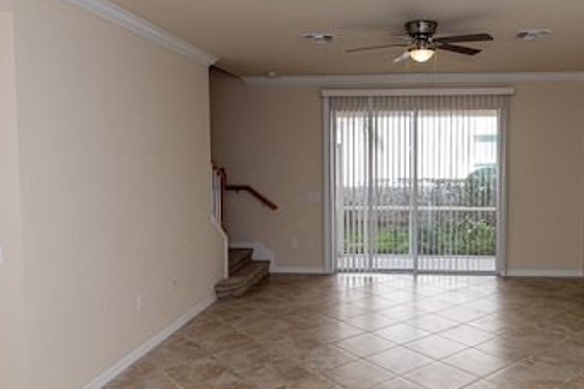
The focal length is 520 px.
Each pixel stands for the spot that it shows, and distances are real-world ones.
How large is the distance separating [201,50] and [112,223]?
2208 mm

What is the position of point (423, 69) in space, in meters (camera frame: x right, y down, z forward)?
(1.69, -1.59, 6.41)

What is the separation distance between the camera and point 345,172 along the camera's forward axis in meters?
7.22

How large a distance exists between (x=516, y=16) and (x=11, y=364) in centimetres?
415

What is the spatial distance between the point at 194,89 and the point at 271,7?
2001 mm

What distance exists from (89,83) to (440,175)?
4.60 metres

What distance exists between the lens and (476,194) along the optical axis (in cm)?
683

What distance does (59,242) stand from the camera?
11.8 feet

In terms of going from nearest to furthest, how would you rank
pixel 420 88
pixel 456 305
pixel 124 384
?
pixel 124 384 → pixel 456 305 → pixel 420 88

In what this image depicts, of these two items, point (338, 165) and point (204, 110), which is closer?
point (204, 110)

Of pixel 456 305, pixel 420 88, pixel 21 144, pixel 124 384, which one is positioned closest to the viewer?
pixel 21 144

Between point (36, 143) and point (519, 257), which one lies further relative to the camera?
point (519, 257)

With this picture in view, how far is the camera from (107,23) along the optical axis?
4.04 m

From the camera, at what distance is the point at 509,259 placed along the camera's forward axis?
682 cm

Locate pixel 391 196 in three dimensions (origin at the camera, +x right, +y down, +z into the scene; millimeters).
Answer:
(1400, 22, 7082)

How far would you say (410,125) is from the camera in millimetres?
6898

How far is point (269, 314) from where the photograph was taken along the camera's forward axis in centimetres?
561

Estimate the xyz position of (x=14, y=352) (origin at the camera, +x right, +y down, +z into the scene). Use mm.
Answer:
(-1596, 924, 3365)

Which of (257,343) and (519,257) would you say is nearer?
(257,343)

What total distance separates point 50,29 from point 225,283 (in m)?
3.54

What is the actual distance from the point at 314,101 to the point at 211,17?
124 inches

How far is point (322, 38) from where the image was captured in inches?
187

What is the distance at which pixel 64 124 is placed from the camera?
3.63m
